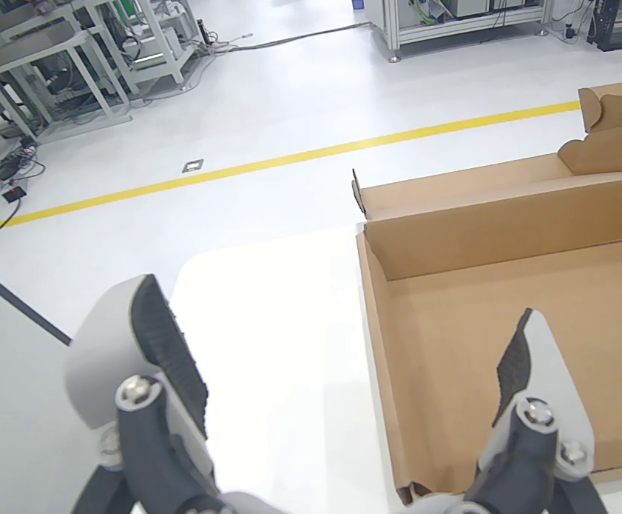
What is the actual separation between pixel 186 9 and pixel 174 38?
58.9cm

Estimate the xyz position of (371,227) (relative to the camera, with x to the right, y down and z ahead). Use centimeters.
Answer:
(5.7, -2.8, 33.6)

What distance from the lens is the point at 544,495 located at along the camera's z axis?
6.0 centimetres

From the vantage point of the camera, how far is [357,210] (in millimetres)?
1666

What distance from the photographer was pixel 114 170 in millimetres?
2605

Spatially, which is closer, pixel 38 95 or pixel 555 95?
pixel 555 95

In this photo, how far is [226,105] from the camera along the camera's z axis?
2.953m

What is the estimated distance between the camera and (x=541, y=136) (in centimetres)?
174.8

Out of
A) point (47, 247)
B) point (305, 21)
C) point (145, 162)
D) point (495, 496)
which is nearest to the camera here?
point (495, 496)

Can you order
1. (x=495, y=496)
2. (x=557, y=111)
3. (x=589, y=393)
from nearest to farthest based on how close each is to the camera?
(x=495, y=496), (x=589, y=393), (x=557, y=111)

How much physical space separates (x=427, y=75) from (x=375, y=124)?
70.8 centimetres

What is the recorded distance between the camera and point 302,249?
441 mm

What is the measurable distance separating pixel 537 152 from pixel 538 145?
57 mm

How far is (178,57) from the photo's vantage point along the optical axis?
136.99 inches

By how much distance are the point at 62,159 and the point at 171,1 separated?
198.0 centimetres

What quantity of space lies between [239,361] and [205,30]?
188.70 inches

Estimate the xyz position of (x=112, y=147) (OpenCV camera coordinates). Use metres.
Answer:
(-1.535, -0.842, 2.908)

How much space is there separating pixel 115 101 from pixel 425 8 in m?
2.806

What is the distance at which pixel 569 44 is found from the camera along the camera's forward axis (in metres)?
2.462

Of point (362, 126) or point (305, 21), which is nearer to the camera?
point (362, 126)

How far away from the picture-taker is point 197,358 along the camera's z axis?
35.2cm

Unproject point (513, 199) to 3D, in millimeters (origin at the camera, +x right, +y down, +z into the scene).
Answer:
(185, -53, 314)

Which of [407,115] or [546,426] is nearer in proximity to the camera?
[546,426]
